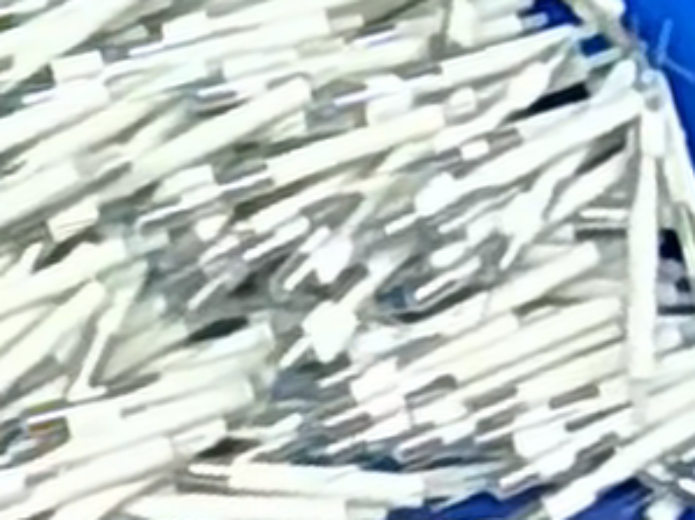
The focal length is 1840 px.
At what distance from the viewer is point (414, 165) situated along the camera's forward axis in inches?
11.95

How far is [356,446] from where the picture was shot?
304 mm

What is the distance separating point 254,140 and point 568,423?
0.069 metres

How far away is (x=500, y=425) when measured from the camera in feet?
1.003

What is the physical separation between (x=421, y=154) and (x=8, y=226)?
2.72 inches

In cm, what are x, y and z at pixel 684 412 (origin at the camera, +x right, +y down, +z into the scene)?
(5.6, 2.6, 31.3)

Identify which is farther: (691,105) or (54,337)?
(691,105)

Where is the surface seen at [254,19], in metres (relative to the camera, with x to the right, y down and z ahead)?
(-0.016, -0.041, 0.314)

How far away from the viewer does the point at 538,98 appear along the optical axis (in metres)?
0.315

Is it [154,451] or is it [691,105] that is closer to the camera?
[154,451]

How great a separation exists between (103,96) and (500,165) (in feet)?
0.217

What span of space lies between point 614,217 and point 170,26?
8.3cm

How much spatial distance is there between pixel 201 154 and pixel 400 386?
0.164ft

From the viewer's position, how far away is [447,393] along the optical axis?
30.4 centimetres

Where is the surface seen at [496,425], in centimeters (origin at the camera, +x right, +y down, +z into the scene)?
(2.4, 2.7, 30.5)

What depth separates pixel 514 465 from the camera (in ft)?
0.997

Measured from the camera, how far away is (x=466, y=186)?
29.8 cm

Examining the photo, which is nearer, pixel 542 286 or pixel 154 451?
pixel 154 451

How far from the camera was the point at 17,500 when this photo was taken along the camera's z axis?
0.282m

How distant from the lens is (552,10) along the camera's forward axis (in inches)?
13.63

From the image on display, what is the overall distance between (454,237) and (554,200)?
2.0cm
